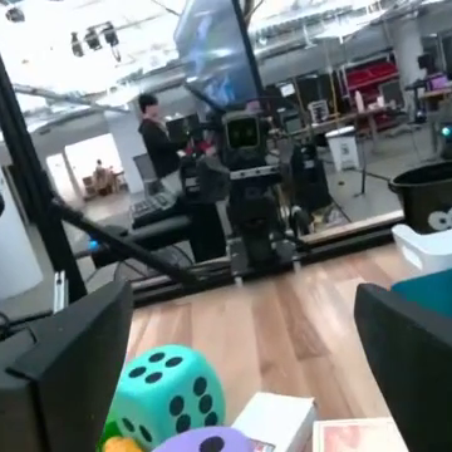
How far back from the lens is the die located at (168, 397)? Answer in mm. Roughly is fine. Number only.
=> 346
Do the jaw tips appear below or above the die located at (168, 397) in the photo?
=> above
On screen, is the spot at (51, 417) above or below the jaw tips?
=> below
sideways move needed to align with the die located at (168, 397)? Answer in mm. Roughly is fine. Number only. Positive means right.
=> -42
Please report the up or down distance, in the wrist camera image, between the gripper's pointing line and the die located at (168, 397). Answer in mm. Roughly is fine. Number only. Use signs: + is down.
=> +201
